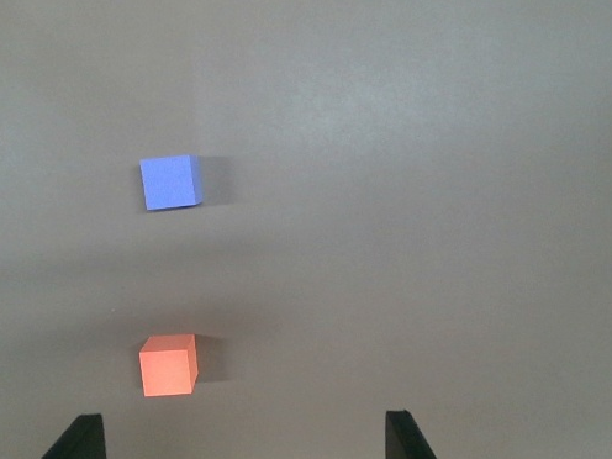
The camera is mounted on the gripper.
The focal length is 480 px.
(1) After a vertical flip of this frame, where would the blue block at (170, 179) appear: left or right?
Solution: left
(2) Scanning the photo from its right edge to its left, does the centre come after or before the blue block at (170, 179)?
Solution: before
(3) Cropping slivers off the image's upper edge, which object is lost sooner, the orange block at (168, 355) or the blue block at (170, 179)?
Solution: the blue block
